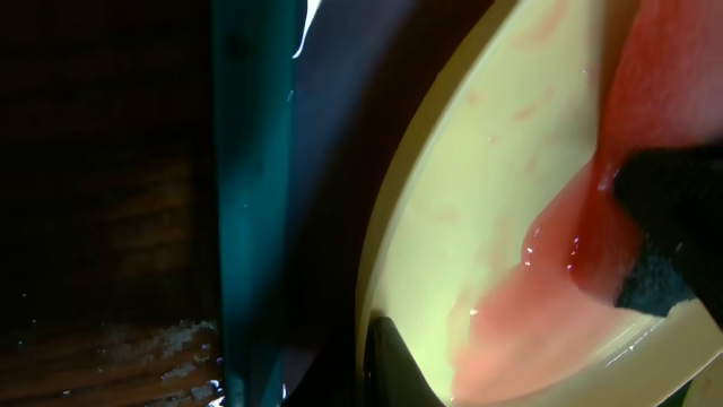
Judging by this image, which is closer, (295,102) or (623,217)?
(295,102)

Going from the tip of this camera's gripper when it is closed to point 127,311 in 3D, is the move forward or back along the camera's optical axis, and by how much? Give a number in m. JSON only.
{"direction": "back", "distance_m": 0.021}

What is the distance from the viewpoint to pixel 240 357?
0.290ft

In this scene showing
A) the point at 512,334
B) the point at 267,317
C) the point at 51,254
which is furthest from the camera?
the point at 512,334

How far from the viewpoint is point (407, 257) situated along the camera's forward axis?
0.090 meters

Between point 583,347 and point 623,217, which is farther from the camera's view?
point 583,347

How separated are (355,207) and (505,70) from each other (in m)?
0.044

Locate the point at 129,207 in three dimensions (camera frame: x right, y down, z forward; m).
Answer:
(-0.042, 0.000, 0.065)

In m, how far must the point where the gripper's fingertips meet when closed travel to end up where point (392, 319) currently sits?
0.009

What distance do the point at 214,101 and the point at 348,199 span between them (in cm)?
3.3

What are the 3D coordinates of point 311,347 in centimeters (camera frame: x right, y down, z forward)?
(-1.4, 3.7, 9.5)

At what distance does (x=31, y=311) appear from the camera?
0.067 meters

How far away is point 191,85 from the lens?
0.061m

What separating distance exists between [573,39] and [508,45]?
0.018 metres

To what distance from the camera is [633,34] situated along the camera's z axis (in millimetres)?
88

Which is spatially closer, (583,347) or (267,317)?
(267,317)

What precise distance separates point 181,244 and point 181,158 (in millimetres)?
18

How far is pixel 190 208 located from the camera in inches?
2.74

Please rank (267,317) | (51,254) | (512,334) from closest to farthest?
(51,254), (267,317), (512,334)

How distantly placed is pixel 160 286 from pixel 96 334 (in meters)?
0.016

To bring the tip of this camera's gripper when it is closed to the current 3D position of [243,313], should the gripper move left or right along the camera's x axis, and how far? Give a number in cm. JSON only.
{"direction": "left", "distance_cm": 2.7}

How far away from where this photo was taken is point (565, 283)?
0.397ft

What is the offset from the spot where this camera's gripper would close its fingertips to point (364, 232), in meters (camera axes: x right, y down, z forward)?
(0.001, -0.027, -0.009)

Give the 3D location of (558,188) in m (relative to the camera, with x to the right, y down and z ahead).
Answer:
(0.054, -0.005, 0.101)

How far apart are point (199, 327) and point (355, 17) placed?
7.3 centimetres

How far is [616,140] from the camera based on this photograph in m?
0.096

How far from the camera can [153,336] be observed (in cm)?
7.9
